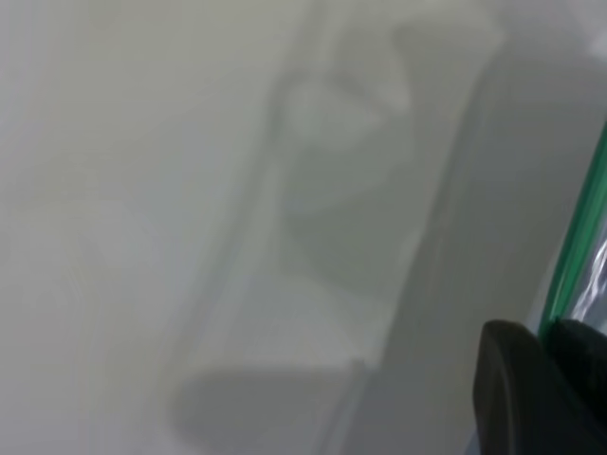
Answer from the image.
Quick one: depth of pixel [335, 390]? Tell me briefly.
About 0.231 metres from the camera.
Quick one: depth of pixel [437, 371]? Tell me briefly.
About 0.235 metres from the camera.
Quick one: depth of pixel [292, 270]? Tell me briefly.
About 0.248 metres from the camera.
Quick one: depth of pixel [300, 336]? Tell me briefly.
About 0.238 metres from the camera.
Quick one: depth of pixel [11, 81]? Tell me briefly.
About 0.267 metres from the camera.
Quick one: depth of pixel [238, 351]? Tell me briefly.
About 0.236 metres from the camera.
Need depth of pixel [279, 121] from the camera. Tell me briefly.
About 0.269 metres from the camera.
